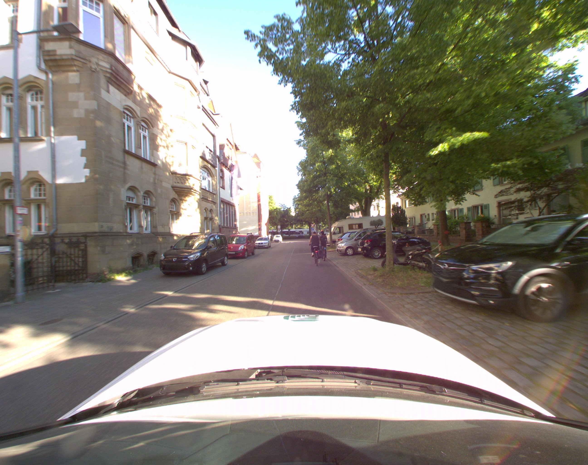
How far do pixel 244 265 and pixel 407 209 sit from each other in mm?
29244

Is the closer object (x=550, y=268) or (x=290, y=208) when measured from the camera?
(x=550, y=268)

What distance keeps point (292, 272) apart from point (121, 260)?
7.14 m

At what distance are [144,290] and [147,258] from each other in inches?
186

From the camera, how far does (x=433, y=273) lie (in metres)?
4.55

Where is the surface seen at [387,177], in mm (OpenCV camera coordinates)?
(2899, -1703, 7104)

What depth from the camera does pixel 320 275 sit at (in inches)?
330

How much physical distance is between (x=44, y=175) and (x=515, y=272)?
14.1 metres

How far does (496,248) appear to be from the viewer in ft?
13.0

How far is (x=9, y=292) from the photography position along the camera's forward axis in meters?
5.82

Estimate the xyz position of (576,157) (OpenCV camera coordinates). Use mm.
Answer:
(16201, -4221, 12826)

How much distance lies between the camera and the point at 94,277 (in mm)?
8144

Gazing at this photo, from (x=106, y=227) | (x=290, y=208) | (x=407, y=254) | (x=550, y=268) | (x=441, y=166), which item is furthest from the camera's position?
(x=290, y=208)

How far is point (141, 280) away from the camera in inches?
334

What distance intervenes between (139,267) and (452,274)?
12.0 m

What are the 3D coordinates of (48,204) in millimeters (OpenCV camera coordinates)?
(-9520, -1010, 8377)

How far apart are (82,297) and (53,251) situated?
2383mm

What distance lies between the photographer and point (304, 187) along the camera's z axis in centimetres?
1907

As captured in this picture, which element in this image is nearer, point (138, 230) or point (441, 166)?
point (441, 166)

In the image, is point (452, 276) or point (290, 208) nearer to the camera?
point (452, 276)

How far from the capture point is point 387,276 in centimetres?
676

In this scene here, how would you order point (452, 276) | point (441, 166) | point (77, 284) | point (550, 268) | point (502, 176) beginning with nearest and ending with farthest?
point (550, 268) → point (452, 276) → point (441, 166) → point (77, 284) → point (502, 176)

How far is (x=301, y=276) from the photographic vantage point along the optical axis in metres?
8.16
